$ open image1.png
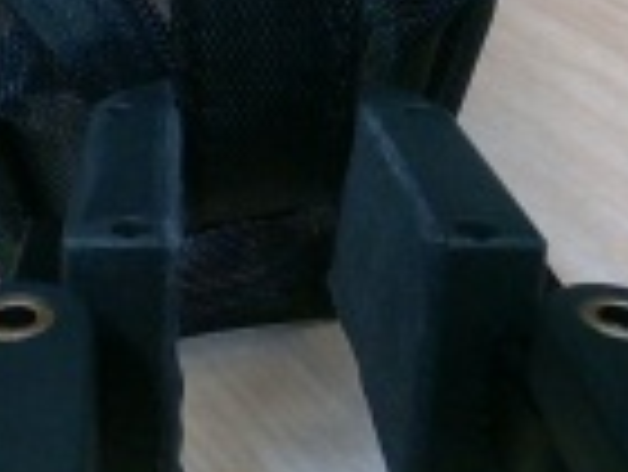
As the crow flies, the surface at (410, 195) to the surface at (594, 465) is 2.6 centimetres.
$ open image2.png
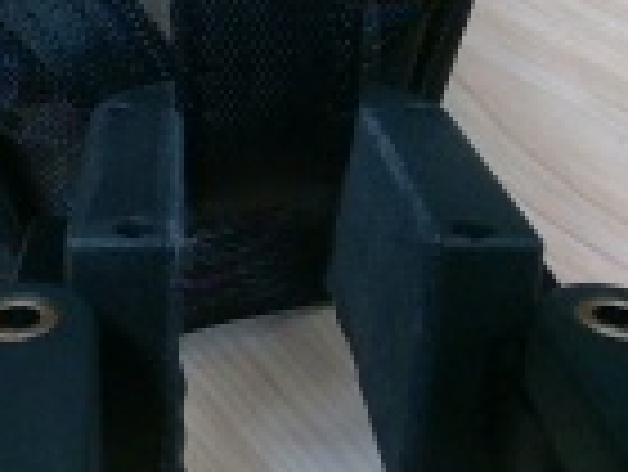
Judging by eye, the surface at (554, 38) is 19.5 centimetres from the camera.
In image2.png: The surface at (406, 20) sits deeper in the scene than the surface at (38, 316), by 4.3 centimetres.
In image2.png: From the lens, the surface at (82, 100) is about 10.0 centimetres away.
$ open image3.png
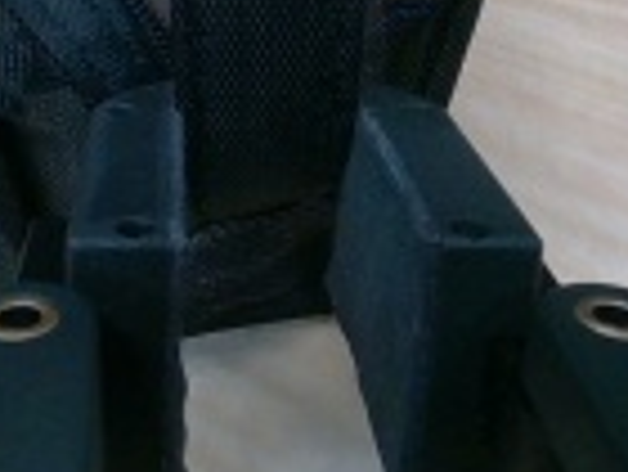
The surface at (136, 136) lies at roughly 8.8 centimetres from the camera.
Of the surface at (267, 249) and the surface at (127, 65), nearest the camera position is the surface at (127, 65).
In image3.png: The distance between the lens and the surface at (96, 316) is 7.2 centimetres.
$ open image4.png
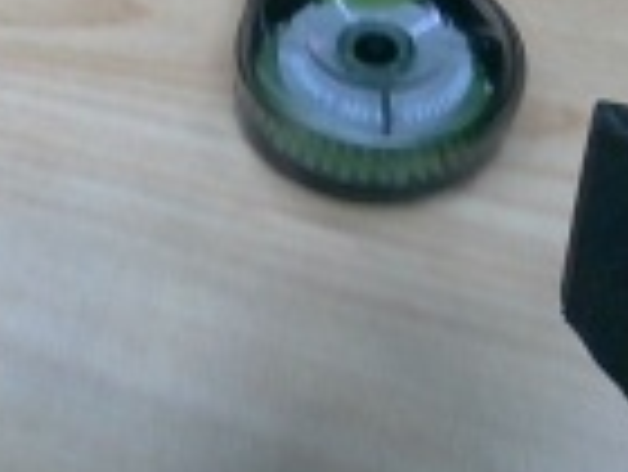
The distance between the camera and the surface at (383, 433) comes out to 14.7 centimetres.
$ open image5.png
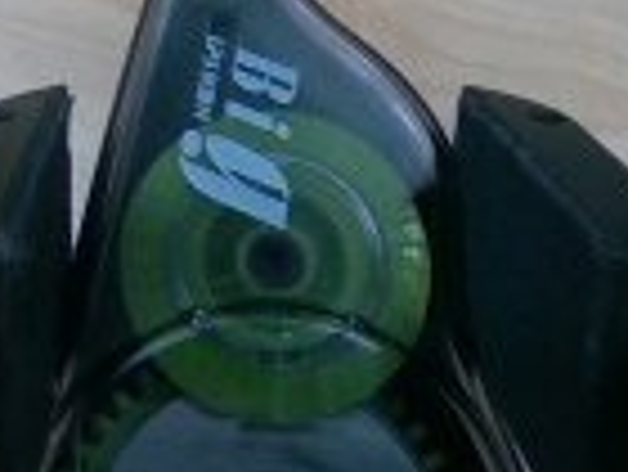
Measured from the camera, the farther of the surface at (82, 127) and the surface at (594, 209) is the surface at (82, 127).
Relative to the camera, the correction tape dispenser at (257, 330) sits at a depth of 8.0 centimetres.
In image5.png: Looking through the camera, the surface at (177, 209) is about 8.2 centimetres away.
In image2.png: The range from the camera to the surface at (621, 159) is 17.9 centimetres.
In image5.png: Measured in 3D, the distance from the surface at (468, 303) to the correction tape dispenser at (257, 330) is 2.4 centimetres.
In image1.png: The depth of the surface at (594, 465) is 6.7 centimetres.
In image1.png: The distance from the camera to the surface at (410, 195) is 8.3 centimetres.
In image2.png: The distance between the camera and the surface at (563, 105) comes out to 18.6 centimetres.
